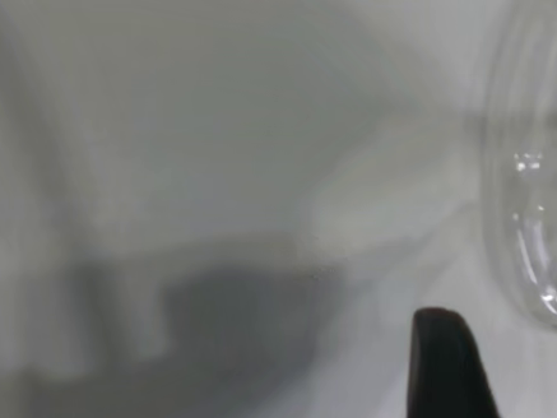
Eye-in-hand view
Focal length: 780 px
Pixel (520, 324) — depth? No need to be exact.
Pixel (520, 324) sits about 20 cm away.
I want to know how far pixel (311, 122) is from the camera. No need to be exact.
About 13 cm.
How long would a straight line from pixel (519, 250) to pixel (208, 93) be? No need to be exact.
Just about 12 cm.
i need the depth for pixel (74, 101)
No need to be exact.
That's 10 cm.
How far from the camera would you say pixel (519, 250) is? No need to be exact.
Maybe 20 cm.
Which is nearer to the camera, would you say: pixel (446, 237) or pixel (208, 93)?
Pixel (208, 93) is closest.
